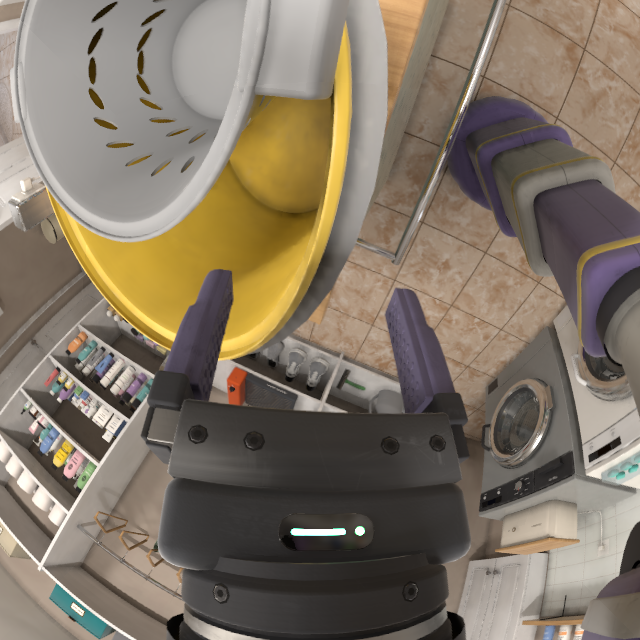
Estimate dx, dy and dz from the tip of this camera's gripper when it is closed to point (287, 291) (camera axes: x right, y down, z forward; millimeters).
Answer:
(-17, -6, 54)

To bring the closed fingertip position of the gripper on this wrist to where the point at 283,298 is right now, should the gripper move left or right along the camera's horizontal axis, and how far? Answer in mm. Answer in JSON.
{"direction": "left", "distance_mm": 20}

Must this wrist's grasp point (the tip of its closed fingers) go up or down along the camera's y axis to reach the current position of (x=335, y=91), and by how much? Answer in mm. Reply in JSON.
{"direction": "up", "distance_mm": 72}

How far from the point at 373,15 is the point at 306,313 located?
180 millimetres

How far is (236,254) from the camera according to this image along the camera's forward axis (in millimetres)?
354

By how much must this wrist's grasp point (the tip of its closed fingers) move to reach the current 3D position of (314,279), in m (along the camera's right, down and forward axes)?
(0.000, -0.013, 0.056)

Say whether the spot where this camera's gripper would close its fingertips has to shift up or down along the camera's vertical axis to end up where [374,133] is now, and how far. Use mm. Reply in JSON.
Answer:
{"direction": "up", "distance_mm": 73}

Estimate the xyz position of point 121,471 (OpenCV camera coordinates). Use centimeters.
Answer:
(-111.5, 85.1, 129.6)

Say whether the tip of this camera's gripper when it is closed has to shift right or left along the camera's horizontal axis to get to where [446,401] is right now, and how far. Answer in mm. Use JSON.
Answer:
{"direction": "right", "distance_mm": 43}

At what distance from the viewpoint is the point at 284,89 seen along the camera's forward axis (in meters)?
0.08

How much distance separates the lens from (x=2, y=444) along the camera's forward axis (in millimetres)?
920

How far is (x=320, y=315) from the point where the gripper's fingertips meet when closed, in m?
0.42

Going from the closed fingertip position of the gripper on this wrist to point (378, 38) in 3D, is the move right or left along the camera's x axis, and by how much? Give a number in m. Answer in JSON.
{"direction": "right", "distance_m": 0.028}

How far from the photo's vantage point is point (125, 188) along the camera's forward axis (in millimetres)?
166

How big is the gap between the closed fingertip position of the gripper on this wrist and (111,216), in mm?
143

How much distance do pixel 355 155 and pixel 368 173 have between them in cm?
1.1

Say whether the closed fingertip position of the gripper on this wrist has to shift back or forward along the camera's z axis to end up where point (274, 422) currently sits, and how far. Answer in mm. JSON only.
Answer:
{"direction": "back", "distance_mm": 63}

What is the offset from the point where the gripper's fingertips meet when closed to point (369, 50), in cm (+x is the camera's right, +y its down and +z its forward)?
(2.4, -10.2, -3.9)

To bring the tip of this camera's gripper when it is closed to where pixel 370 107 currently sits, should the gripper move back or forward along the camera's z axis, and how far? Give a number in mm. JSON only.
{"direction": "back", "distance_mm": 20}
